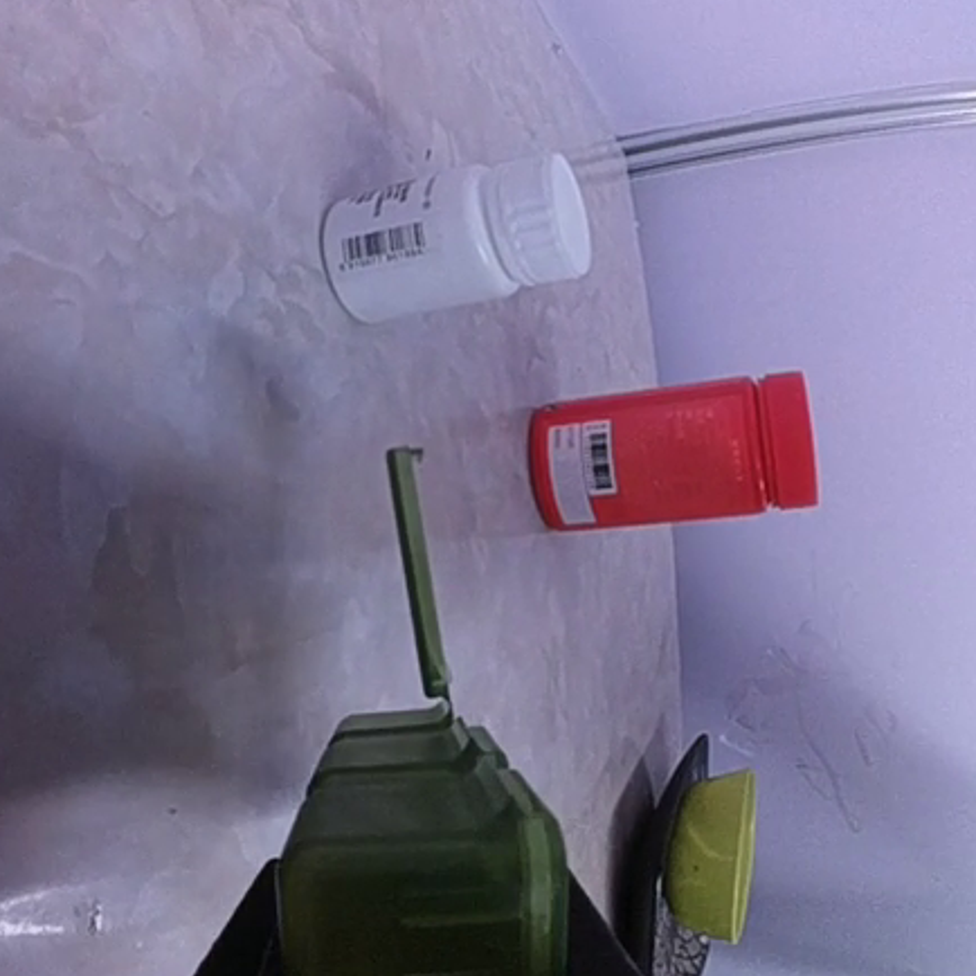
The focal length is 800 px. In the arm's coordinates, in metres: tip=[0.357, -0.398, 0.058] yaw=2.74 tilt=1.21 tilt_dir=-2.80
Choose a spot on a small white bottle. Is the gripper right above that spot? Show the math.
Small white bottle: pixel (473, 235)
Where the gripper would land: (143, 845)
Gap right in the picture ≈ 0.047 m
Gap up in the picture ≈ 0.121 m
Picture right, in the arm's axes = (cos(yaw), sin(yaw)) = (cos(2.74), sin(2.74)) = (-0.920, 0.391)
Picture up, in the arm's axes = (-sin(yaw), cos(yaw)) = (-0.391, -0.920)
Move = gap right × picture right + gap up × picture up = 0.047 × (-0.920, 0.391) + 0.121 × (-0.391, -0.920) = (-0.091, -0.093) m
Target = tip + move = (0.357, -0.398) + (-0.091, -0.093) = (0.266, -0.491) m
Length of the move = √((-0.091)² + (-0.093)²) = 0.130 m
Lined up (within 0.02 m)? 0.130 ≥ 0.02, so no
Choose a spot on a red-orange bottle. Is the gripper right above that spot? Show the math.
Red-orange bottle: pixel (702, 450)
Where the gripper would land: (143, 845)
Gap right in the picture ≈ 0.186 m
Gap up in the picture ≈ 0.103 m
Picture right, in the arm's axes = (cos(yaw), sin(yaw)) = (cos(2.74), sin(2.74)) = (-0.920, 0.391)
Picture up, in the arm's axes = (-sin(yaw), cos(yaw)) = (-0.391, -0.920)
Move = gap right × picture right + gap up × picture up = 0.186 × (-0.920, 0.391) + 0.103 × (-0.391, -0.920) = (-0.211, -0.022) m
Target = tip + move = (0.357, -0.398) + (-0.211, -0.022) = (0.146, -0.420) m
Length of the move = √((-0.211)² + (-0.022)²) = 0.212 m
Lined up (within 0.02 m)? 0.212 ≥ 0.02, so no
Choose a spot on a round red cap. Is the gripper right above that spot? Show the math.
Round red cap: pixel (792, 473)
Where the gripper would land: (143, 845)
Gap right in the picture ≈ 0.193 m
Gap up in the picture ≈ 0.092 m
Picture right, in the arm's axes = (cos(yaw), sin(yaw)) = (cos(2.74), sin(2.74)) = (-0.920, 0.391)
Picture up, in the arm's axes = (-sin(yaw), cos(yaw)) = (-0.391, -0.920)
Move = gap right × picture right + gap up × picture up = 0.193 × (-0.920, 0.391) + 0.092 × (-0.391, -0.920) = (-0.214, -0.009) m
Target = tip + move = (0.357, -0.398) + (-0.214, -0.009) = (0.143, -0.407) m
Length of the move = √((-0.214)² + (-0.009)²) = 0.214 m
Lined up (within 0.02 m)? 0.214 ≥ 0.02, so no
